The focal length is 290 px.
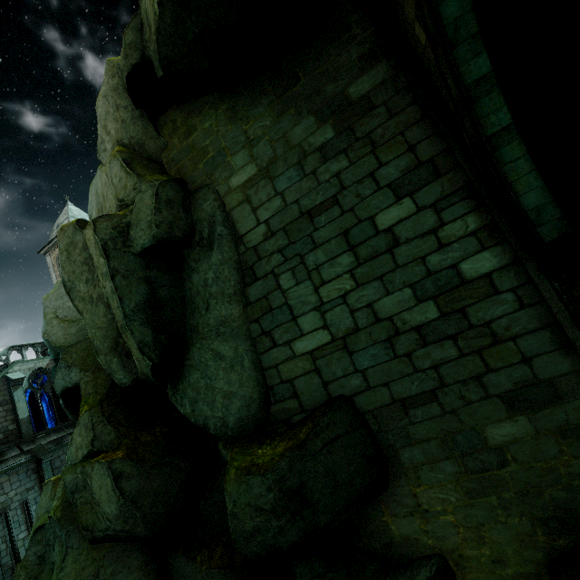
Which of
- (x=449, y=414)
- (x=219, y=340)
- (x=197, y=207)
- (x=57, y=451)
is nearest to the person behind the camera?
(x=449, y=414)

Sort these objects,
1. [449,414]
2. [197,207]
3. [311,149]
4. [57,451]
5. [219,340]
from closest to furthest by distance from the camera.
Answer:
[449,414] → [311,149] → [219,340] → [197,207] → [57,451]

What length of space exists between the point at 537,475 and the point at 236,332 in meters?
6.92

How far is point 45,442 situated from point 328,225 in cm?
2442

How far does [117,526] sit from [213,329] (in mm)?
5821

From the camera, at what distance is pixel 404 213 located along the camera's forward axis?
6.36 m

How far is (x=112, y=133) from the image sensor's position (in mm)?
9562

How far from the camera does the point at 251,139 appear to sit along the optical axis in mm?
7844

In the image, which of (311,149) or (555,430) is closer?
(555,430)

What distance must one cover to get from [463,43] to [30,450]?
2786cm

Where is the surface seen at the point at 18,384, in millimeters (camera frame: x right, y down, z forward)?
(-18602, 6490, 19875)

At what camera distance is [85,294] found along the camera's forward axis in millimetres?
8703

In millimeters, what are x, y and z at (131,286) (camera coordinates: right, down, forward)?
(-4203, -84, 7707)

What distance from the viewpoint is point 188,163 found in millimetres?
8641

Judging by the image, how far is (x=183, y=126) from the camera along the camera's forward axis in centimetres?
874

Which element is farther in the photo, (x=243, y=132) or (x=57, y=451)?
(x=57, y=451)

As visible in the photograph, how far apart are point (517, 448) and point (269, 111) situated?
9.37 metres

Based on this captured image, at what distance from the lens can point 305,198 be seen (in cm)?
723

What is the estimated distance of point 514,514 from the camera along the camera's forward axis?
218 inches

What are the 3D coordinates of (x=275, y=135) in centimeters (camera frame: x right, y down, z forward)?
(-39, -404, 758)

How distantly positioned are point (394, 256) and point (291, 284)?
8.32 feet

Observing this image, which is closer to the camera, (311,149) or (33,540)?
(311,149)

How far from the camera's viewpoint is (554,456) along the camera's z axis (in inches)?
210
